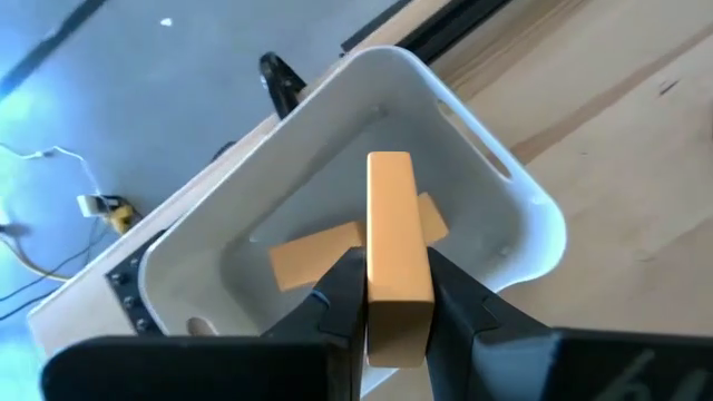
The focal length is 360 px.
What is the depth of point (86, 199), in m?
1.278
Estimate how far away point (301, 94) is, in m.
0.252
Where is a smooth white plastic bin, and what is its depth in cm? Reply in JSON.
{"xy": [291, 193], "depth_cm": 26.6}
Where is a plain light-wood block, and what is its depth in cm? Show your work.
Position in the image: (399, 293)
Edge pixels: (367, 259), (427, 259)
Size in the image = 427 − 367 = 60 px
Physical size ≈ 1.5 cm
Distance from the camera = focal length × physical size / size in the image = 360 × 1.5 / 60 = 9.0 cm
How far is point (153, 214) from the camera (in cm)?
29.6
